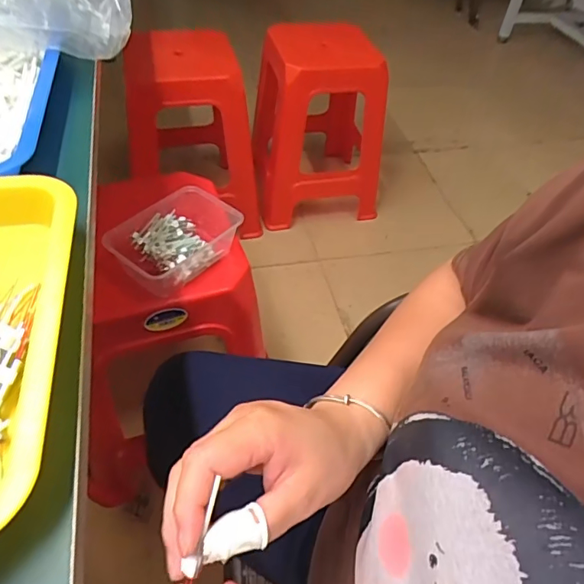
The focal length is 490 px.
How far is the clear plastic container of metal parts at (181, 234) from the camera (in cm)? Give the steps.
Endpoints: (126, 272), (224, 202)
True size ≈ 17.1 cm
Apparent size = √((224 − 126)² + (272 − 202)²) = 120 px
Distance from the camera = focal length × true size / apparent size = 490 × 17.1 / 120 = 69.8 cm
